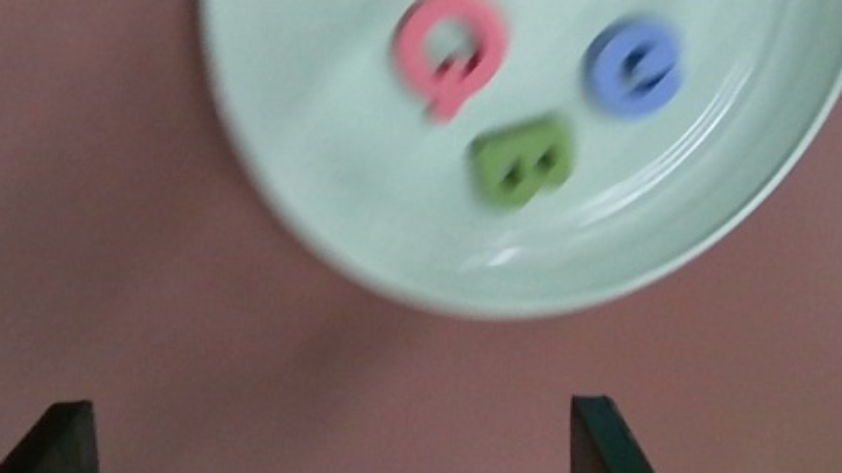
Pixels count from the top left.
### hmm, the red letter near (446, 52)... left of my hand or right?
I'd say right.

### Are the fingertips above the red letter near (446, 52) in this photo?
No.

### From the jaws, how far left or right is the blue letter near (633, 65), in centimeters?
Close to 8.9 cm to the right.

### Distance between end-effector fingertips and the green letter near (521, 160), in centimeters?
Approximately 11.1 cm.

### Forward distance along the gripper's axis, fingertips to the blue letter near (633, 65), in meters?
It's 0.094 m.

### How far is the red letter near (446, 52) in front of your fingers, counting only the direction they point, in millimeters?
83 mm along the approach axis.

